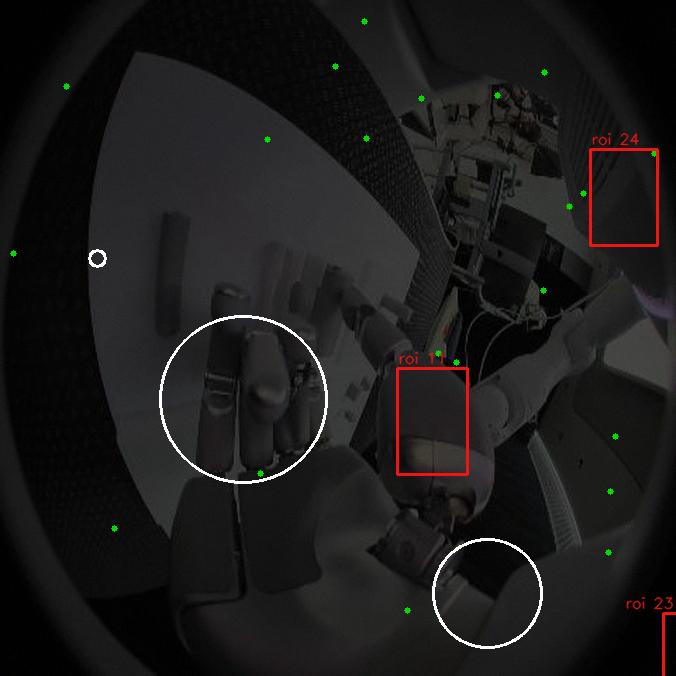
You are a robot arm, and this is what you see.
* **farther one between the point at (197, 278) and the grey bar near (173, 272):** The point at (197, 278)
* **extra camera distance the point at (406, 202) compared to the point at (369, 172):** 0.065m
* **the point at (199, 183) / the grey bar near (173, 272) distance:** 0.041m
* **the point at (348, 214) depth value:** 0.156m
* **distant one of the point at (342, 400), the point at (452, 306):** The point at (452, 306)
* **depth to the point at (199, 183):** 0.072m
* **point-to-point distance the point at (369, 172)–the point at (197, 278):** 0.168m
